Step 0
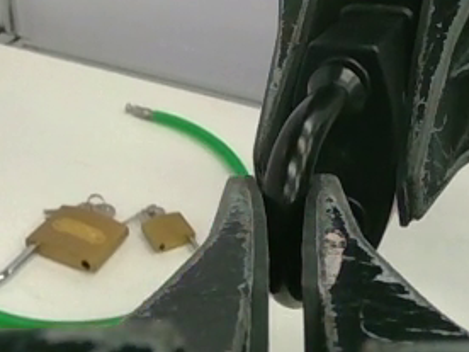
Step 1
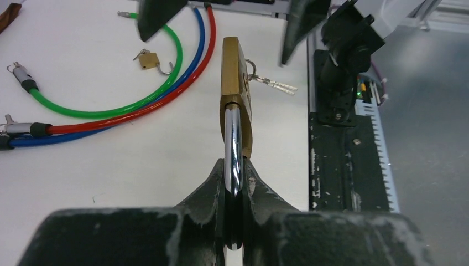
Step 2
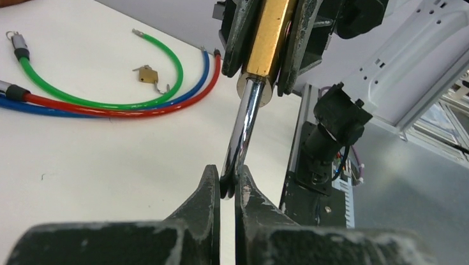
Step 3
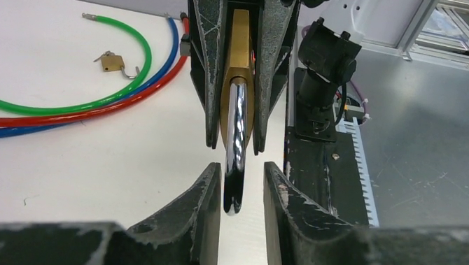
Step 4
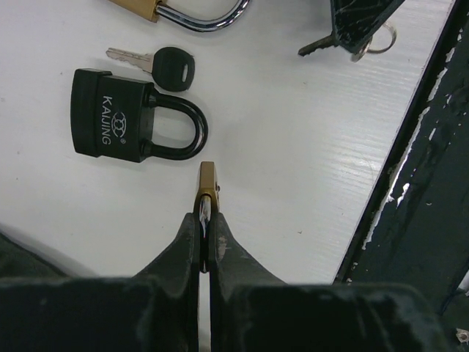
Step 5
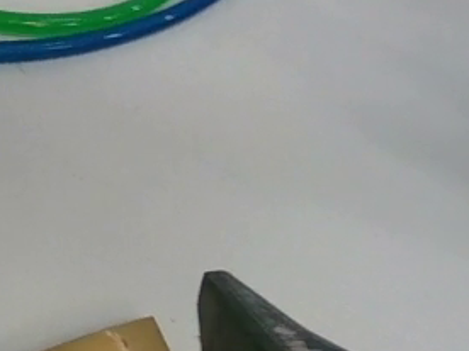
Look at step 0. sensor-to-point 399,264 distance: 63 centimeters.
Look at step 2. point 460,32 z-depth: 62 centimeters.
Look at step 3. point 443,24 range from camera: 92 centimeters.
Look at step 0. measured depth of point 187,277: 10 centimeters.
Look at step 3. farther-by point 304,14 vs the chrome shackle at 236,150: 64 centimeters.
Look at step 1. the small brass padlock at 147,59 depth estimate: 48 centimeters.
